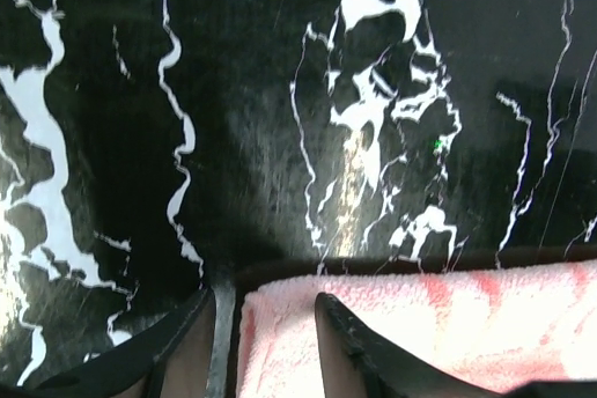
### How far off is the pink towel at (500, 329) from the hand's fingertips (centimeters)?
Approximately 10.5 cm

